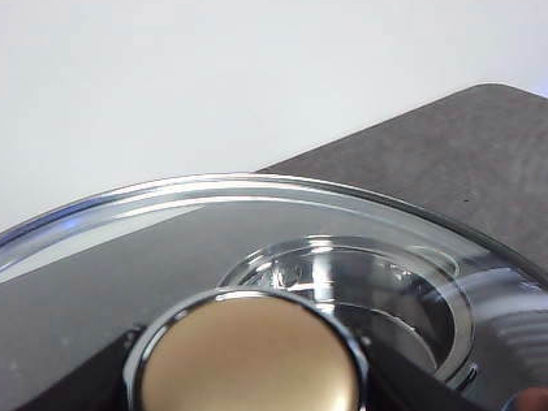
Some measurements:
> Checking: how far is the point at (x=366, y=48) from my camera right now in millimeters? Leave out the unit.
1028
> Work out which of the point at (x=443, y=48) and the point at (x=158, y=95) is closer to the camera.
point at (x=158, y=95)
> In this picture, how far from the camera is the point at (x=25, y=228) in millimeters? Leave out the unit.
193
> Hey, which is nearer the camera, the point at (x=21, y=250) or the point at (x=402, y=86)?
point at (x=21, y=250)
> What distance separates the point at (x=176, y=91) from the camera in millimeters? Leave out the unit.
874
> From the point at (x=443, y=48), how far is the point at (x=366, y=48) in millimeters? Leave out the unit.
187
